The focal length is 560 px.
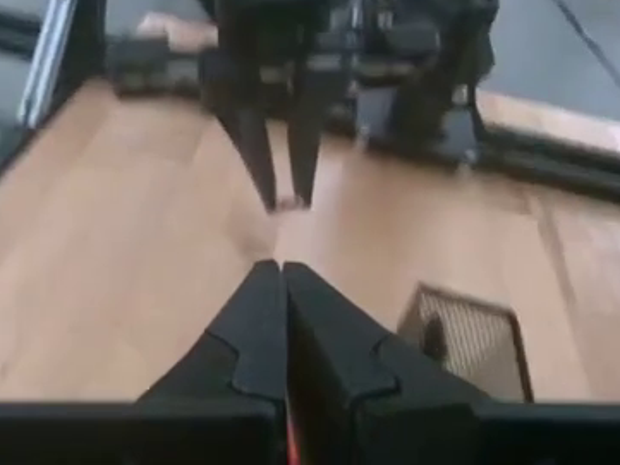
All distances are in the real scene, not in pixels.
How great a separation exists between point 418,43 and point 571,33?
3.338m

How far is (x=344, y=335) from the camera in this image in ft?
0.255

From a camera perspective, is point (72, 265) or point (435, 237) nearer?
point (72, 265)

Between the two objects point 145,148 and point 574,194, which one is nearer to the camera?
point 145,148

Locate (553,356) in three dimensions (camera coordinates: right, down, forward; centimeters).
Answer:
(17.3, 8.8, 43.7)

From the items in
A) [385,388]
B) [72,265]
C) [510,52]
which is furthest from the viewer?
[510,52]

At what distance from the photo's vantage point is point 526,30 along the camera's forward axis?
10.244ft

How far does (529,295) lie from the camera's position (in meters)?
0.479

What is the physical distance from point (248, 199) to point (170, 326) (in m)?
0.149

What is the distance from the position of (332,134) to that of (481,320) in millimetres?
317

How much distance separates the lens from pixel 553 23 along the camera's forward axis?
10.843ft

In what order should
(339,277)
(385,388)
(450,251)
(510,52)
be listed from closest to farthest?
(385,388) → (339,277) → (450,251) → (510,52)

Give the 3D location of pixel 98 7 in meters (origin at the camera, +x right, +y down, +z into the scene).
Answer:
(-0.207, -0.222, 0.519)

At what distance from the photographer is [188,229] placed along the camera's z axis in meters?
0.438

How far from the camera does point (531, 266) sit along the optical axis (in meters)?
0.507

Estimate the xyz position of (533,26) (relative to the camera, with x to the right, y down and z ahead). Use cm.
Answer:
(120.0, -112.6, 319.0)

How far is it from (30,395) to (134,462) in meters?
0.321

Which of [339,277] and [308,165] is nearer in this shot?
[308,165]

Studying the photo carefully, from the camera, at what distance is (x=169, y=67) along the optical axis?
12.02 inches

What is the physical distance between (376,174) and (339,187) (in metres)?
0.050

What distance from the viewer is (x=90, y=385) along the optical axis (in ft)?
1.058

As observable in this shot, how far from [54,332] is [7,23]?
0.413 m

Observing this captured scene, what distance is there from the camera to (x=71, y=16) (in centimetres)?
50.0
